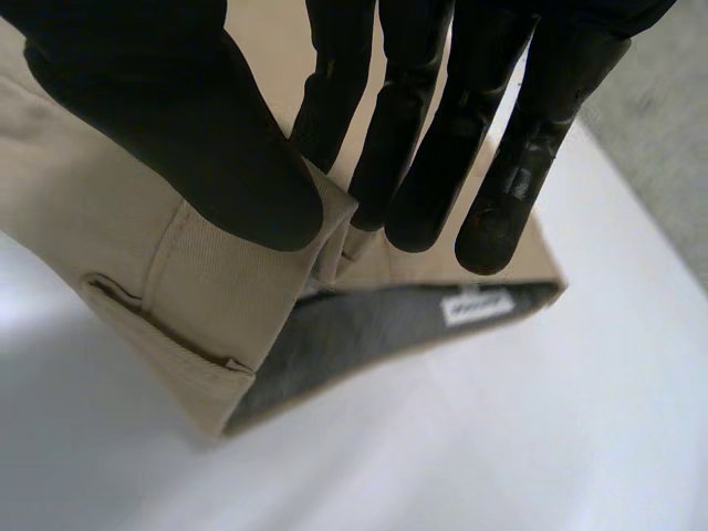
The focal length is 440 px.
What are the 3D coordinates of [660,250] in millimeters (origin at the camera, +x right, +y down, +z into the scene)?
(426, -16, 592)

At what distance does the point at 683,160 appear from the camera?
57.9 centimetres

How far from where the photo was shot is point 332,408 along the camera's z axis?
0.739ft

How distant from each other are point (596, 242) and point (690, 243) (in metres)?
0.215

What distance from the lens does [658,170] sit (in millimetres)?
601

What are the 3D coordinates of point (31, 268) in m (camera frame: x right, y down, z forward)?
(-0.133, 0.003, 0.181)

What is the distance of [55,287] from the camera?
0.183 m

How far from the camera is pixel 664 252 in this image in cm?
59.7

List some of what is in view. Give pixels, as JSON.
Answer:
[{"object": "waistband", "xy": [211, 300]}]

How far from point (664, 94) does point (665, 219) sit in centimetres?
17.0

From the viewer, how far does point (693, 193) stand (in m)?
0.583

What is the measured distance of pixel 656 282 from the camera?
54.2 centimetres

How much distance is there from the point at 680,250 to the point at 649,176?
114mm

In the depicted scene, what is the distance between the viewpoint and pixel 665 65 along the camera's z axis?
0.560 metres

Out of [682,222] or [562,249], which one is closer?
[562,249]

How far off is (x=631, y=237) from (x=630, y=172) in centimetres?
12.1
